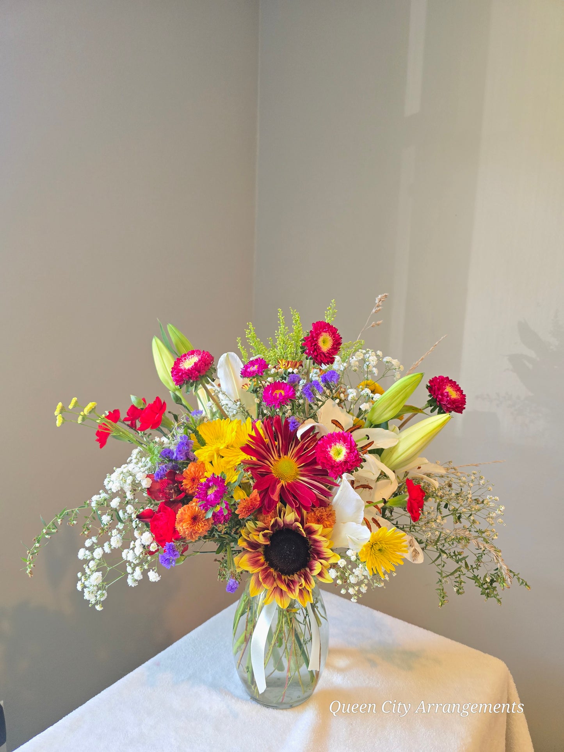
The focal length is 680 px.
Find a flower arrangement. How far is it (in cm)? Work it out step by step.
Position in the image: (284, 472)
Endpoints: (59, 423), (491, 487)
Span in pixels = sqrt((491 - 59)^2 + (487 - 423)^2) = 437 px
Real span: about 56.2 cm
Distance from the camera = focal length * real span / span in pixels = 680 * 56.2 / 437 = 87.5 cm
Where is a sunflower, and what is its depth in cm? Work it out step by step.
Position in the image: (285, 556)
Endpoints: (249, 520), (314, 587)
Span in pixels = sqrt((314 - 249)^2 + (587 - 520)^2) = 93 px
Real span: about 11.3 cm
Distance from the camera = focal length * real span / span in pixels = 680 * 11.3 / 93 = 82.6 cm
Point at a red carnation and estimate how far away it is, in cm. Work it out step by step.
Position in the image: (164, 525)
Endpoints: (162, 502), (163, 547)
Span in pixels = sqrt((163 - 162)^2 + (547 - 502)^2) = 45 px
Real span: about 5.5 cm
Distance from the camera = focal length * real span / span in pixels = 680 * 5.5 / 45 = 83.1 cm
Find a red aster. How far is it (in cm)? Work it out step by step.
Position in the image: (287, 467)
Endpoints: (256, 429), (315, 506)
Span in pixels = sqrt((315 - 256)^2 + (506 - 429)^2) = 97 px
Real span: about 11.9 cm
Distance from the camera = focal length * real span / span in pixels = 680 * 11.9 / 97 = 83.4 cm
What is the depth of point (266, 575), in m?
0.825
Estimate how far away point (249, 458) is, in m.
0.817
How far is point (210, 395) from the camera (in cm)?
92.3
